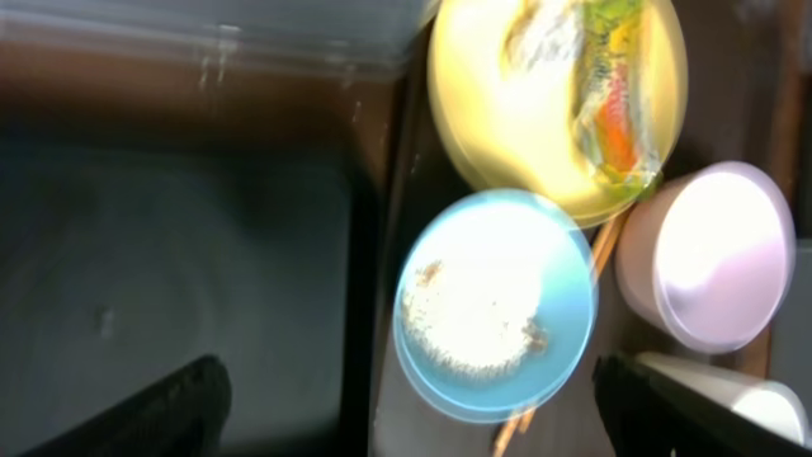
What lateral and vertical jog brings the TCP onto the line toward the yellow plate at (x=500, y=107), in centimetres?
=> right by 6.0 centimetres, then up by 2.5 centimetres
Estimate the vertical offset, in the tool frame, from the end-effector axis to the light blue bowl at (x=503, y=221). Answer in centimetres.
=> down by 2.9 centimetres
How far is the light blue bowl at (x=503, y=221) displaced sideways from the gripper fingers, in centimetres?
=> right by 5.5 centimetres
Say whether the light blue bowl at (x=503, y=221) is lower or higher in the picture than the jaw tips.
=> higher
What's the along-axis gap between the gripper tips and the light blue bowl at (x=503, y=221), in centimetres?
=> 14.7 centimetres
